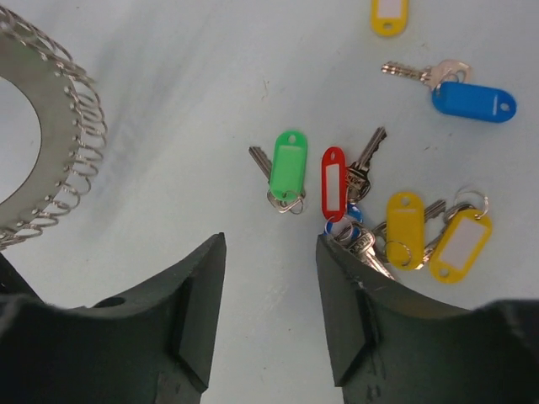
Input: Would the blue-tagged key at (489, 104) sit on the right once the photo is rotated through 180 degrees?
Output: No.
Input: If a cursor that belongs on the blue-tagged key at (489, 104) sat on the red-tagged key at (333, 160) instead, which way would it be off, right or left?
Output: Left.
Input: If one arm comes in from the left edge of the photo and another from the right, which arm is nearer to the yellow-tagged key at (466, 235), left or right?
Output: Right.
